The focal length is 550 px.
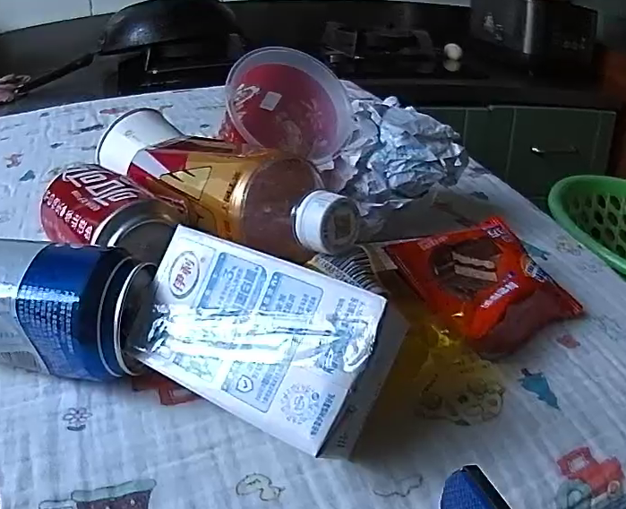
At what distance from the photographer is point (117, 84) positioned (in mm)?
936

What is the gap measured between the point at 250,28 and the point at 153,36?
0.37m

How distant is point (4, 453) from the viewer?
0.21m

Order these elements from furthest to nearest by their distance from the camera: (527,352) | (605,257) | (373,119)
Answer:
(605,257)
(373,119)
(527,352)

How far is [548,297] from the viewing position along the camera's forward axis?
11.59 inches

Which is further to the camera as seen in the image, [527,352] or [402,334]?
[527,352]

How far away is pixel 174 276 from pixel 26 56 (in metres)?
1.21

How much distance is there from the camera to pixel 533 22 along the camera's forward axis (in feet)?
3.60

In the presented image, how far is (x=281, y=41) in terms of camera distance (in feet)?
4.39

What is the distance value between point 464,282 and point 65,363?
209 millimetres

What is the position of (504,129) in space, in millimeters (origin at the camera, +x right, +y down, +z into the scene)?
(394, -257, 1065)

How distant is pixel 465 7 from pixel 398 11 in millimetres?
219

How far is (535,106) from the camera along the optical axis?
1.06 m

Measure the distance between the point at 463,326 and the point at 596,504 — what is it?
10.9cm

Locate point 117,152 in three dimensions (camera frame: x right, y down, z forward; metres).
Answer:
(-0.156, -0.085, 0.426)

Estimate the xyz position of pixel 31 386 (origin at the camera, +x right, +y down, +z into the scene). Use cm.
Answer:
(-14.0, 6.5, 24.7)

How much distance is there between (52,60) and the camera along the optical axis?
1.18 m

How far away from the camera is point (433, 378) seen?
244 mm

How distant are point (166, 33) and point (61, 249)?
2.919 ft

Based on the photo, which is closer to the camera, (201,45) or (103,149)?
(103,149)

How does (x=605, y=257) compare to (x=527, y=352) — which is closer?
(x=527, y=352)

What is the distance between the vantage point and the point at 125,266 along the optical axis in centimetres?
23.7

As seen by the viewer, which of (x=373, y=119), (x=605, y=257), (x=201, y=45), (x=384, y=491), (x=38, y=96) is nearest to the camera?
(x=384, y=491)
